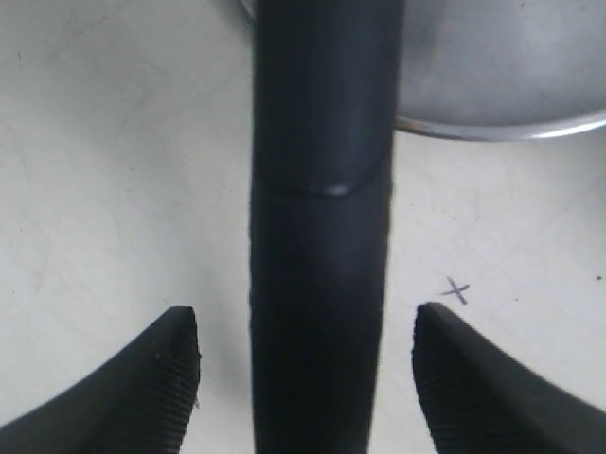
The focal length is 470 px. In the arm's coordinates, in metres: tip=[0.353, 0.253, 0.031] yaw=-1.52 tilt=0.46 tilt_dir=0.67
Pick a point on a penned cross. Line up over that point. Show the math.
Penned cross: at (457, 290)
Going straight down, the gripper lands at: (337, 309)
Gap right in the image ≈ 0.040 m
Gap up in the image ≈ 0.009 m
Image right, in the arm's axes = (cos(yaw), sin(yaw)) = (cos(-1.52), sin(-1.52)) = (0.051, -0.999)
Image up, in the arm's axes = (-sin(yaw), cos(yaw)) = (0.999, 0.051)
Move = gap right · image right + gap up · image up = 0.040 · (0.051, -0.999) + 0.009 · (0.999, 0.051) = (0.011, -0.040) m
Goal = tip + move = (0.353, 0.253) + (0.011, -0.040) = (0.364, 0.213) m
Distance to move = √(0.011² + (-0.040)²) = 0.041 m
Already lined up (within 0.02 m)? 0.041 ≥ 0.02, so no
